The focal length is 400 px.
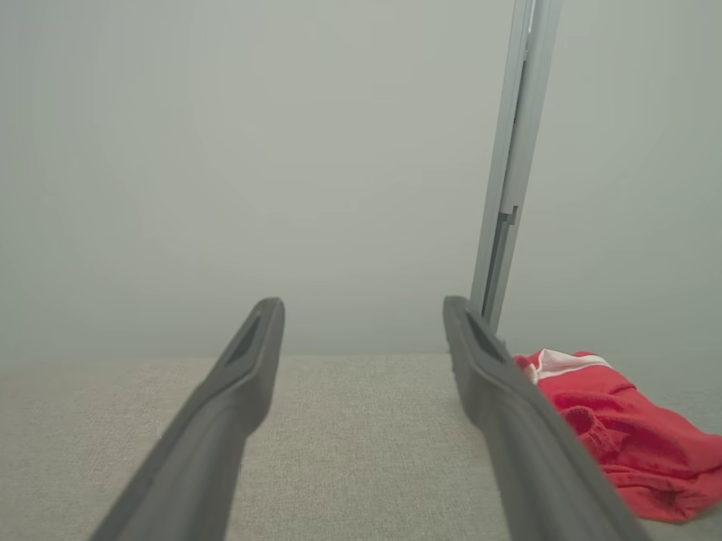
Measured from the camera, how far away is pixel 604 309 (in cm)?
79.9

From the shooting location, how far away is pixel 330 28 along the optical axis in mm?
591

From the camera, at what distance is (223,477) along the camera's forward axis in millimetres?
65

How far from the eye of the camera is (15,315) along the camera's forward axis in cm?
65.0

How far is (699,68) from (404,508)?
0.851m

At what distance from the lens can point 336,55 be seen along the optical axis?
60.3 cm

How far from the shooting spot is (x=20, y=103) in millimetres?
558

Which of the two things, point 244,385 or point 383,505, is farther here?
point 383,505

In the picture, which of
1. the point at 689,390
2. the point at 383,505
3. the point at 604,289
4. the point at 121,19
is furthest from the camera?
the point at 604,289

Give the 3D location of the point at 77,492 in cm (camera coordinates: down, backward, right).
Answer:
(15.0, -26.3, -19.2)

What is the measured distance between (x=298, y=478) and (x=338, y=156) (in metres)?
0.495

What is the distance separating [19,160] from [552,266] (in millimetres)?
898

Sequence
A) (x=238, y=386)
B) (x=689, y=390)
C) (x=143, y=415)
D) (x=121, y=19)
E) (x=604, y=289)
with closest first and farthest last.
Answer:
(x=238, y=386) → (x=143, y=415) → (x=689, y=390) → (x=121, y=19) → (x=604, y=289)

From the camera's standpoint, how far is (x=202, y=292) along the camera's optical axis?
0.684 metres

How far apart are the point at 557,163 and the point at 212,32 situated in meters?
0.590

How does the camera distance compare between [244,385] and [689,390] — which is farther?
[689,390]

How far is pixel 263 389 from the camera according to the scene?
8.0 cm

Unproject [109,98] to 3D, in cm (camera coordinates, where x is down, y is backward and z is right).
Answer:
(-24.6, -57.5, -35.9)

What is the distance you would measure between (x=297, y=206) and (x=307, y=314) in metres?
0.194

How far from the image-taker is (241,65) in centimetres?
58.9

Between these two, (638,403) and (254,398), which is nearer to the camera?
(254,398)

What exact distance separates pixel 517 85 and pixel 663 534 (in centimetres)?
63.6

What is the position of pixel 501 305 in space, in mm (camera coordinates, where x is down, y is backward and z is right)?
(71, -782, 277)
